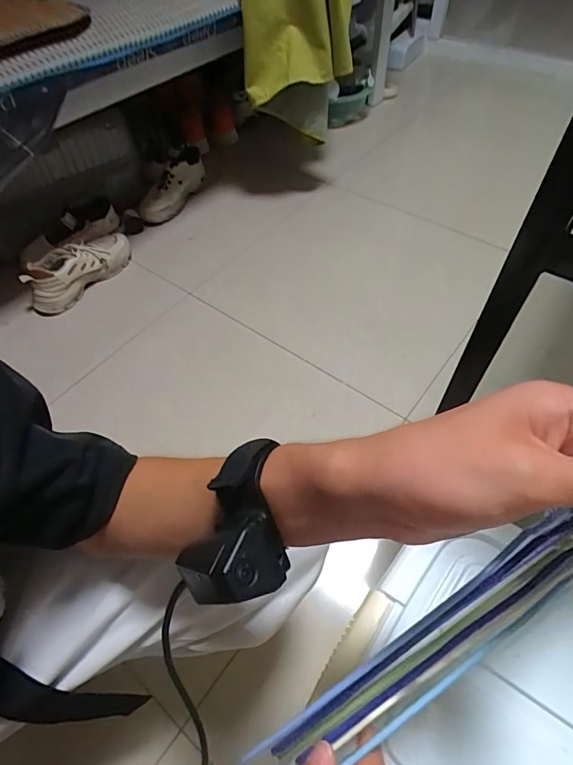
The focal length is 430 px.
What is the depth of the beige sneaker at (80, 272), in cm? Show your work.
Edges: (31, 297), (130, 243)
Actual span across the line of sight ≈ 27.8 cm
Span in pixels = √((130 − 31)² + (297 − 243)²) = 113 px
Depth = focal length × actual span ÷ span in pixels = 430 × 27.8 ÷ 113 = 105.8 cm
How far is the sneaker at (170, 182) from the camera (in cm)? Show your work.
Edges: (197, 147), (144, 224)
Actual span across the line of sight ≈ 27.1 cm
Span in pixels = √((197 − 144)² + (224 − 147)²) = 93 px
Depth = focal length × actual span ÷ span in pixels = 430 × 27.1 ÷ 93 = 125.3 cm
